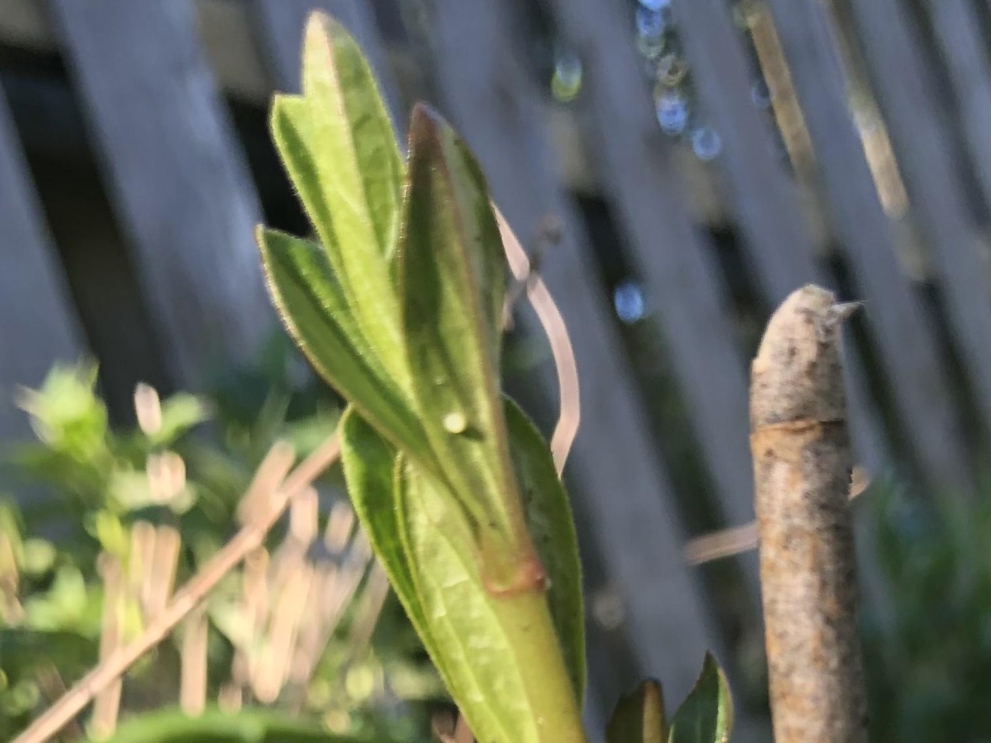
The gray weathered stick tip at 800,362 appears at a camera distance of 120 mm.
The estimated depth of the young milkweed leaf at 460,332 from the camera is 124 mm.
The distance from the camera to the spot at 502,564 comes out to 127 mm.
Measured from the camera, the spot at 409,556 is 132 mm away.
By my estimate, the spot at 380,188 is 127 mm from the camera.
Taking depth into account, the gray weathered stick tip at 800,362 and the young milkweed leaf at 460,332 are 28 mm apart.
